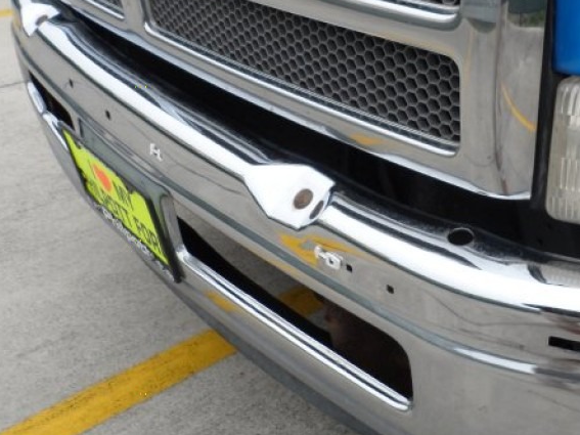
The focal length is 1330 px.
Operator: What's the distance from my viewpoint to the yellow license plate at <118, 200>?
Options: 2.2 feet | 3.5 feet | 5.7 feet
Robot: 5.7 feet
